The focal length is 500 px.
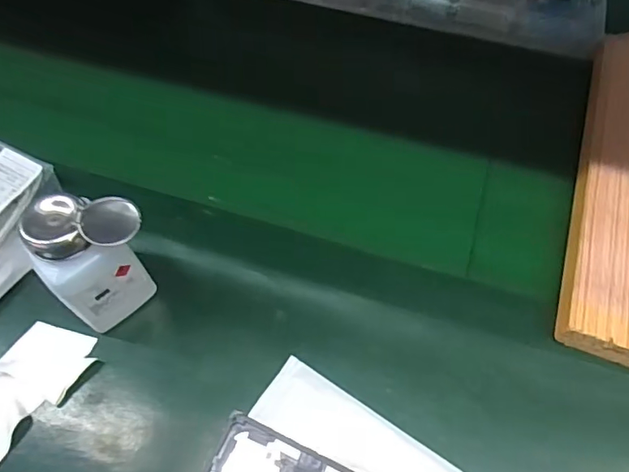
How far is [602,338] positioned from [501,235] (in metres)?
0.11

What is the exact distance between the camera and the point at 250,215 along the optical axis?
41.1 centimetres

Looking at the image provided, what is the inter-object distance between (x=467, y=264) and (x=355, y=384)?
0.13 m

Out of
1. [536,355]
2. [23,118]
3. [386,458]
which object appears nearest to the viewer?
[386,458]

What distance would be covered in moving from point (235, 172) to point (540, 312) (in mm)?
279

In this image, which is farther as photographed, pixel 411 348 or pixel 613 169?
pixel 613 169

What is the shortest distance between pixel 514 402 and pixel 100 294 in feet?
0.94

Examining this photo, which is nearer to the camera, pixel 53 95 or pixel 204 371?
pixel 204 371

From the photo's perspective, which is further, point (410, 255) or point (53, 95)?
point (53, 95)

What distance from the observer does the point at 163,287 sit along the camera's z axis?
37.5 cm

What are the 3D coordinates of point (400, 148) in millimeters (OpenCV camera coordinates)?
(83, -85, 479)

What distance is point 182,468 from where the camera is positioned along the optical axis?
0.32 m

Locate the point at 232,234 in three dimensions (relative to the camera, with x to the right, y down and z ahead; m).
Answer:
(-0.066, -0.001, 0.400)

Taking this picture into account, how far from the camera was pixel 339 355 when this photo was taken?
35.3 cm

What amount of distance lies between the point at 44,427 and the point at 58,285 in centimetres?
10.6

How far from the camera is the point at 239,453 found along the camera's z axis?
0.32 m

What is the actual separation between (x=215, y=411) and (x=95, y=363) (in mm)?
94

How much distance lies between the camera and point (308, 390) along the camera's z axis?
336mm

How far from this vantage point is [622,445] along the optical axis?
1.076 ft

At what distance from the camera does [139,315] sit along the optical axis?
36.5cm

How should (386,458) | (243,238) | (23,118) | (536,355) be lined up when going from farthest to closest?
1. (23,118)
2. (243,238)
3. (536,355)
4. (386,458)

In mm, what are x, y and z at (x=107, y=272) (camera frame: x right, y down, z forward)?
(-132, 24, 317)

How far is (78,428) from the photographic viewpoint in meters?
0.33
